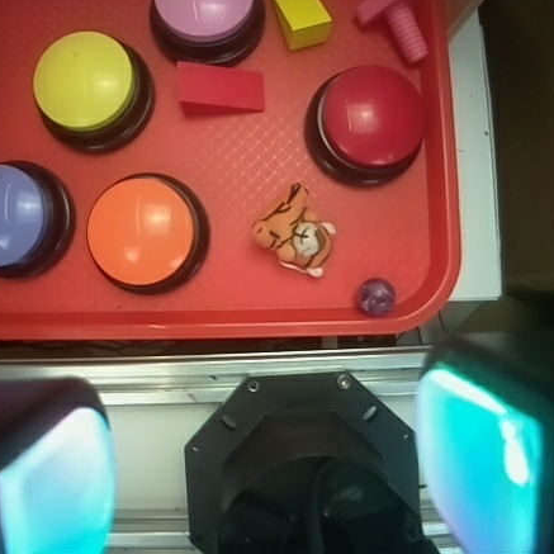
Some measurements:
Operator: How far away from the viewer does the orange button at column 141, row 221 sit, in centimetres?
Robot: About 28.1 cm
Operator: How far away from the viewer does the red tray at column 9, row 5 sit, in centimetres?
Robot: About 31.9 cm
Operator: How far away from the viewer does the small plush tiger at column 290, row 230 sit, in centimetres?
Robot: About 28.8 cm
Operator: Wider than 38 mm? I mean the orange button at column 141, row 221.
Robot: Yes
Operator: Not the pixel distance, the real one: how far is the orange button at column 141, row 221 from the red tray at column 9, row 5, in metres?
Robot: About 0.223 m
